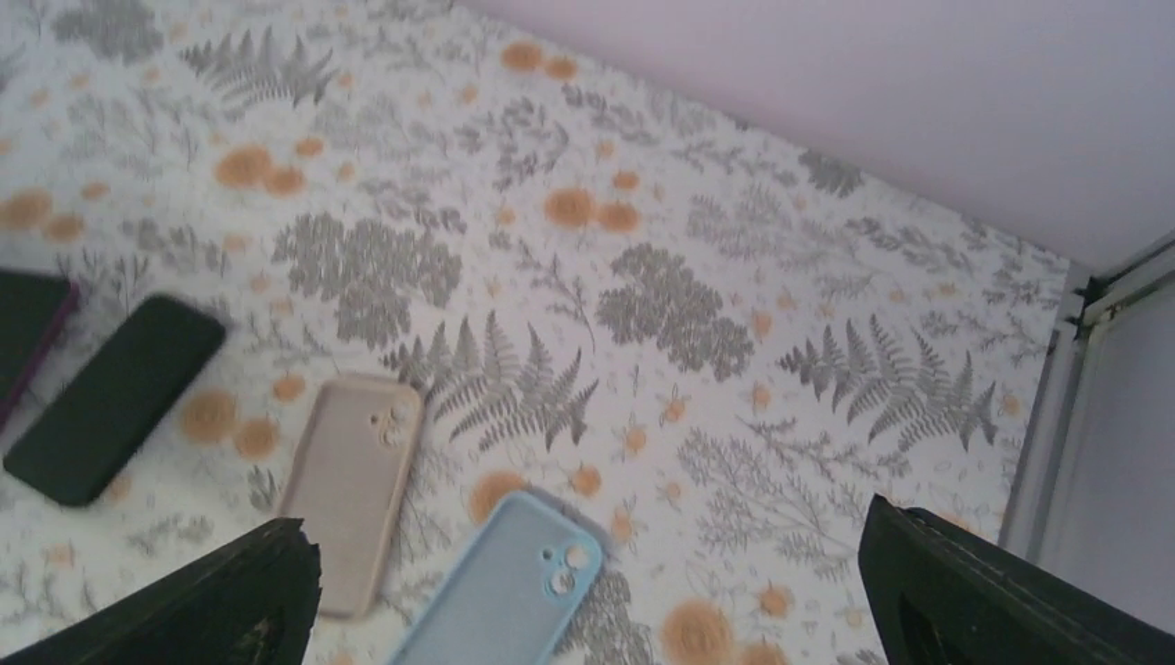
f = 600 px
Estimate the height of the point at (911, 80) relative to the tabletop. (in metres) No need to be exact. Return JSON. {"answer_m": 0.09}
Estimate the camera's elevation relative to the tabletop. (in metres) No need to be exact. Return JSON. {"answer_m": 0.40}
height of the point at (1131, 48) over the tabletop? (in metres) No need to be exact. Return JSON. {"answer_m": 0.16}
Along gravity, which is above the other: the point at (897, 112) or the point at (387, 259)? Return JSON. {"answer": "point at (897, 112)"}
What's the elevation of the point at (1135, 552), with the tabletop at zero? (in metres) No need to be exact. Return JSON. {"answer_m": 0.06}
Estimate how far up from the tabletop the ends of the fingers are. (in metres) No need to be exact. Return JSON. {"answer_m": 0.30}
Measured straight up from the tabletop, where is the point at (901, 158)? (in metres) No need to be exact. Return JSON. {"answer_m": 0.02}
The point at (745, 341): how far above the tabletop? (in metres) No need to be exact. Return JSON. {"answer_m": 0.00}
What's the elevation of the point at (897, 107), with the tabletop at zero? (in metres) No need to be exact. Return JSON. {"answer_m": 0.06}
